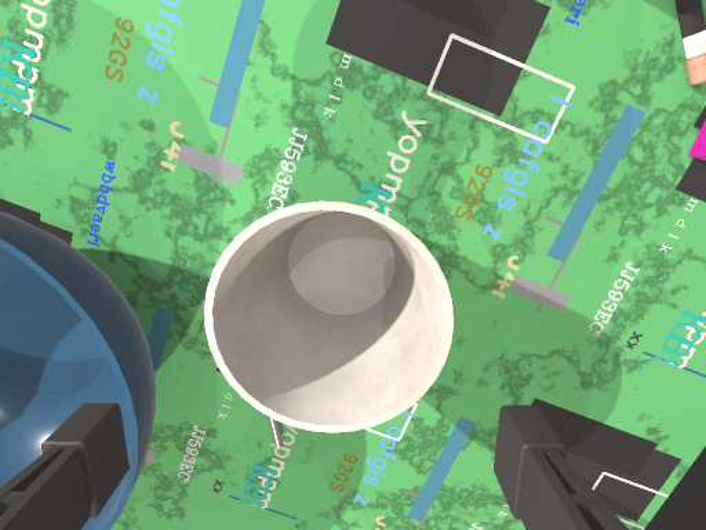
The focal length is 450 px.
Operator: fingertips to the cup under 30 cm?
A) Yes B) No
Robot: A
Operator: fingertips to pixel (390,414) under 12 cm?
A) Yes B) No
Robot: A
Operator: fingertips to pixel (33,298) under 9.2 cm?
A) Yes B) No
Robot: B
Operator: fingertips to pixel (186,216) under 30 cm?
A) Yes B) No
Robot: A
